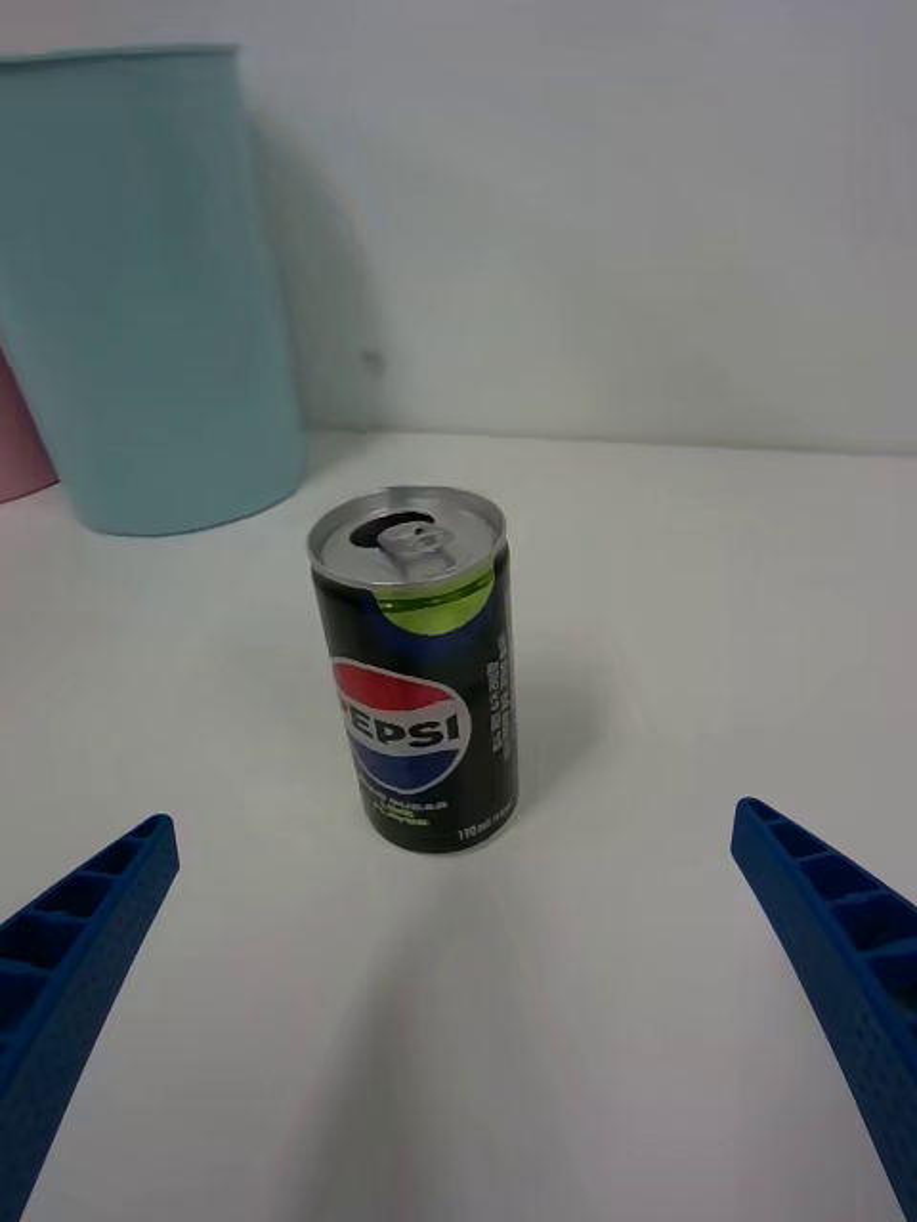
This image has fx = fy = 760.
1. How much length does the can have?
0.112 m
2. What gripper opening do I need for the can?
0.049 m
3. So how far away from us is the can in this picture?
0.192 m
